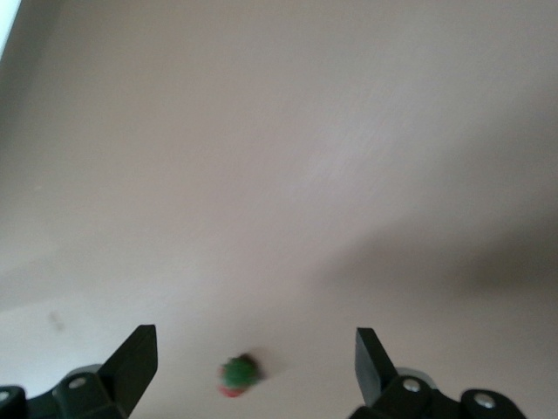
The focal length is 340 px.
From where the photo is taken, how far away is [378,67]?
0.680 ft

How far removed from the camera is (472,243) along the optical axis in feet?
0.667

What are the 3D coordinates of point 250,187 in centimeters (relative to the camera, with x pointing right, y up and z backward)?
(-2.4, 1.9, -26.8)

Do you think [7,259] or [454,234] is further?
[7,259]

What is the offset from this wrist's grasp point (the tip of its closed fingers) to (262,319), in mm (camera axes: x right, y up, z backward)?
(-5, -34, -126)

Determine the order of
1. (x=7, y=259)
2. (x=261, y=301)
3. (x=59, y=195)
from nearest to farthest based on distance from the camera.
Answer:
(x=261, y=301), (x=59, y=195), (x=7, y=259)

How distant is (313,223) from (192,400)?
0.818 feet

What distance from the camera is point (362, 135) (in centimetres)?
22.0

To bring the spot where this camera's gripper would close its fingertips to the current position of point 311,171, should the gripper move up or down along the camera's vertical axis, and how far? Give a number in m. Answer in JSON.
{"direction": "up", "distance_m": 0.088}

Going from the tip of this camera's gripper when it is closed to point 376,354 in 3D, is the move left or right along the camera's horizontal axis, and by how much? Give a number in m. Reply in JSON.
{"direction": "right", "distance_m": 0.045}

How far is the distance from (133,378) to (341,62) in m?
0.206

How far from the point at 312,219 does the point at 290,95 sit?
3.53 inches

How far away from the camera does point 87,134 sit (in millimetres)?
346

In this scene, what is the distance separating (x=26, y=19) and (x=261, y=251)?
13.82 inches

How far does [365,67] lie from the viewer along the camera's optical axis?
0.691 ft

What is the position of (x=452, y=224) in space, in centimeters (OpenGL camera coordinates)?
(10.5, -0.9, -20.6)

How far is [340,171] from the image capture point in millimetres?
232

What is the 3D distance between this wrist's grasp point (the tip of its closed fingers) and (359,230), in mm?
106

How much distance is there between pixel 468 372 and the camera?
0.719 ft

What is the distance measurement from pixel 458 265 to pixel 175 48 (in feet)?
0.872

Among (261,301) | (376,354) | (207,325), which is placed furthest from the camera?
(207,325)

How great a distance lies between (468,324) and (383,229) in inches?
3.15

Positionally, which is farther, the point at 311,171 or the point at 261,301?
the point at 261,301

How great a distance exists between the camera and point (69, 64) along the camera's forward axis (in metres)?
0.337

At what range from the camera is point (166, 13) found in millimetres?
270

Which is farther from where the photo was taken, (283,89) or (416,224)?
(283,89)

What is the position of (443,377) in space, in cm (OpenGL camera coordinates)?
(11.0, -11.3, -22.8)
